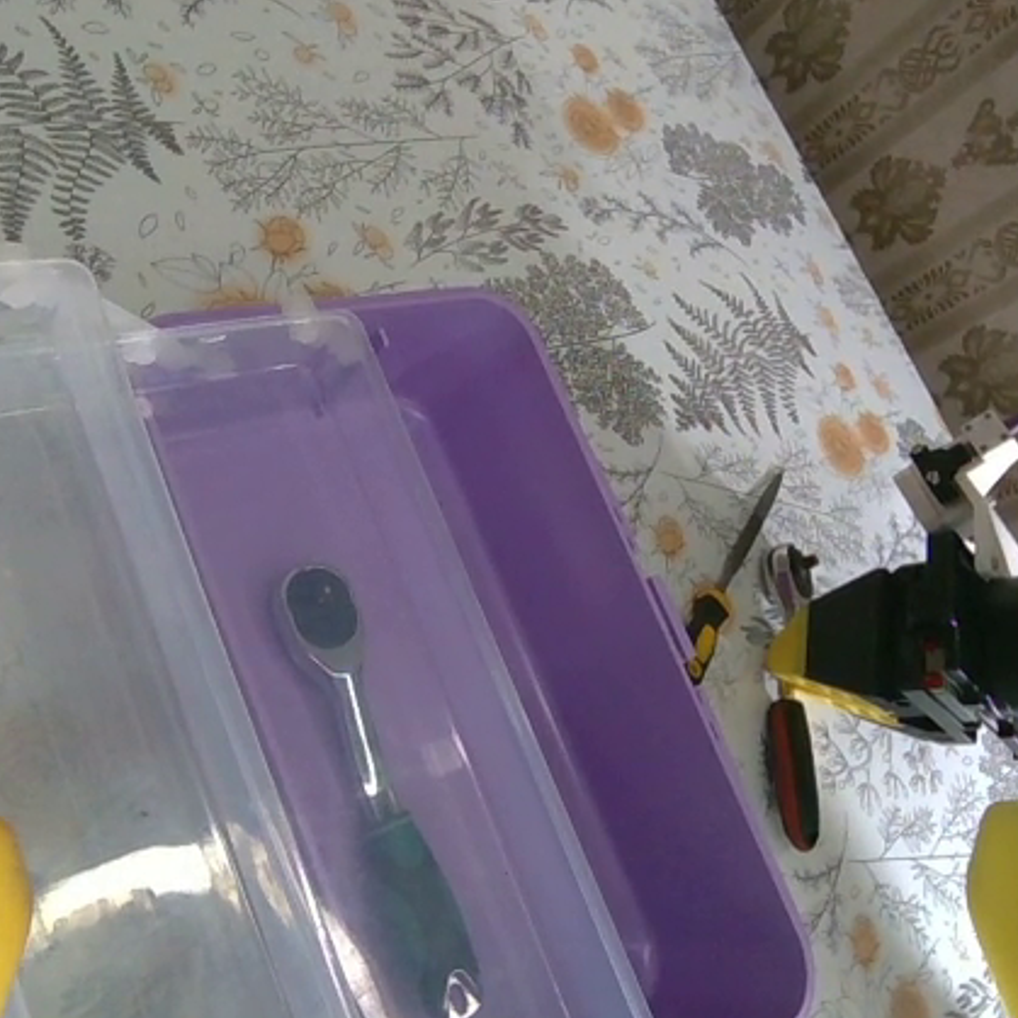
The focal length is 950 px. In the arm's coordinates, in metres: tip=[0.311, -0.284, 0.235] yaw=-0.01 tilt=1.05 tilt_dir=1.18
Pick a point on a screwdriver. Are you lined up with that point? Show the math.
Screwdriver: pixel (710, 606)
Where the gripper would land if it went straight down: (60, 955)
Error right in the image ≈ 0.254 m
Error up in the image ≈ 0.152 m
Image right, in the arm's axes = (cos(yaw), sin(yaw)) = (cos(-0.01), sin(-0.01)) = (1.000, -0.010)
Image up, in the arm's axes = (-sin(yaw), cos(yaw)) = (0.010, 1.000)
Move = error right * image right + error up * image up = 0.254 * (1.000, -0.010) + 0.152 * (0.010, 1.000) = (0.256, 0.149) m
Target = tip + move = (0.311, -0.284) + (0.256, 0.149) = (0.567, -0.135) m
Distance to move = sqrt(0.256^2 + 0.149^2) = 0.296 m
Lined up (within 0.02 m)? 0.296 >= 0.02, so no
